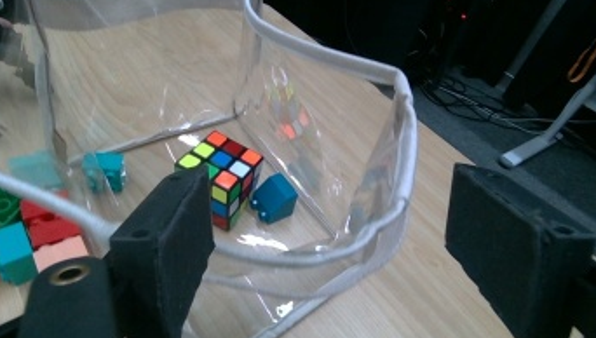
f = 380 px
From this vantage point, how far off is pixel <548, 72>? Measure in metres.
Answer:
1.84 m.
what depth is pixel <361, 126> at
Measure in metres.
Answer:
0.51 m.
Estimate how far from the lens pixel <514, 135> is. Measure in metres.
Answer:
1.84 m.
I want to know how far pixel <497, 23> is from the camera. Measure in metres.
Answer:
1.97 m.
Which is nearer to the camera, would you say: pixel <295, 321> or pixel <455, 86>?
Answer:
Pixel <295, 321>.
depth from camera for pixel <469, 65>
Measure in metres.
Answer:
2.17 m.
